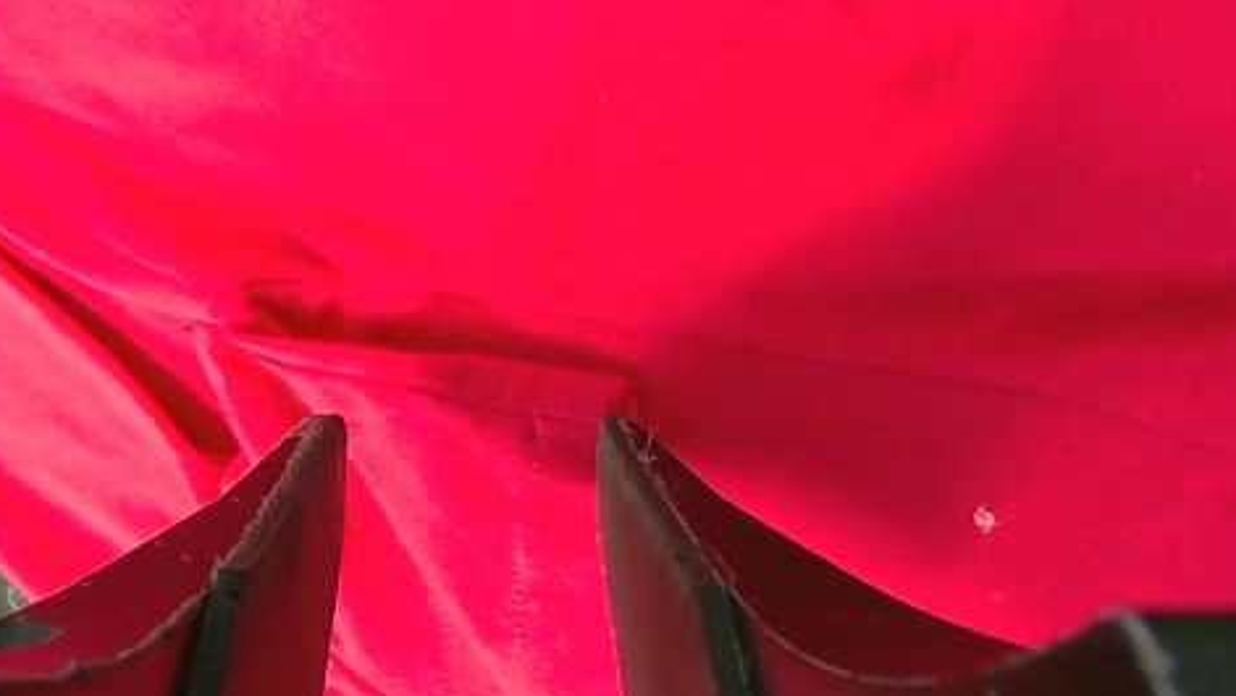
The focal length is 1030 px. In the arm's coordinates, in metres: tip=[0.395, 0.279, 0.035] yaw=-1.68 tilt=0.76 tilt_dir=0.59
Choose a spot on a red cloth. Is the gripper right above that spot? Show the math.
Red cloth: at (158, 61)
Where the gripper would land: (513, 405)
Error right in the image ≈ -0.077 m
Error up in the image ≈ 0.049 m
Image right, in the arm's axes = (cos(yaw), sin(yaw)) = (cos(-1.68), sin(-1.68)) = (-0.109, -0.994)
Image up, in the arm's axes = (-sin(yaw), cos(yaw)) = (0.994, -0.109)
Move = error right × image right + error up × image up = -0.077 × (-0.109, -0.994) + 0.049 × (0.994, -0.109) = (0.057, 0.071) m
Target = tip + move = (0.395, 0.279) + (0.057, 0.071) = (0.452, 0.350) m
Length of the move = √(0.057² + 0.071²) = 0.091 m
Lined up (within 0.02 m)? 0.091 ≥ 0.02, so no
